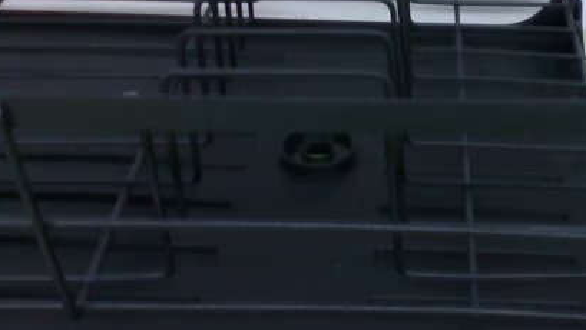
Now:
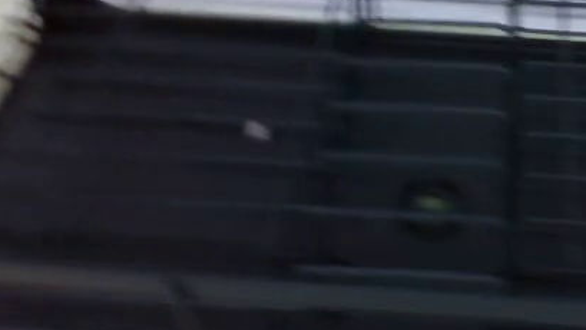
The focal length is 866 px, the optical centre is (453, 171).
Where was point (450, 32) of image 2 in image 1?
[339, 21]
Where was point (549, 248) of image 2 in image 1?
[446, 188]
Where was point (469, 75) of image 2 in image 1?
[359, 53]
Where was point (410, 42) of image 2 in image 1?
[298, 29]
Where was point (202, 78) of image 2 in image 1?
[72, 59]
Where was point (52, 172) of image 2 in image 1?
out of view
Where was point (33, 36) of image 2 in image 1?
out of view
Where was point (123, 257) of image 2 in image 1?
out of view
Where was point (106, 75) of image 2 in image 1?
out of view
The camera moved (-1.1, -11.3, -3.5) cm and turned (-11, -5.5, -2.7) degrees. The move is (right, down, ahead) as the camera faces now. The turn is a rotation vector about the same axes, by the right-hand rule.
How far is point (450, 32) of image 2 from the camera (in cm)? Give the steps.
In image 1: (339, 21)
Lens distortion: small
With the camera's turn undone = (339, 21) rotated by (11, 5.5, 2.7) degrees = (431, -160)
Disparity in y = -160 - 32 = -192 px
Pixels from centre = -160 - 171 = -331 px
Depth = (focal length · move down - pixels from centre · move ahead) / disparity = (866 · (-11.3) - (-331) · (-3.5)) / (-192) = (-9785.8 - 1158.5) / (-192) = -10944.3 / (-192) = 57.0 cm
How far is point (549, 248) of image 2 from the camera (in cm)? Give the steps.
In image 1: (446, 188)
Lens distortion: small
With the camera's turn undone = (446, 188) rotated by (11, 5.5, 2.7) degrees = (533, 22)
Disparity in y = 22 - 248 = -226 px
Pixels from centre = 22 - 171 = -149 px
Depth = (focal length · move down - pixels from centre · move ahead) / disparity = (866 · (-11.3) - (-149) · (-3.5)) / (-226) = (-9785.8 - 521.5) / (-226) = -10307.3 / (-226) = 45.6 cm
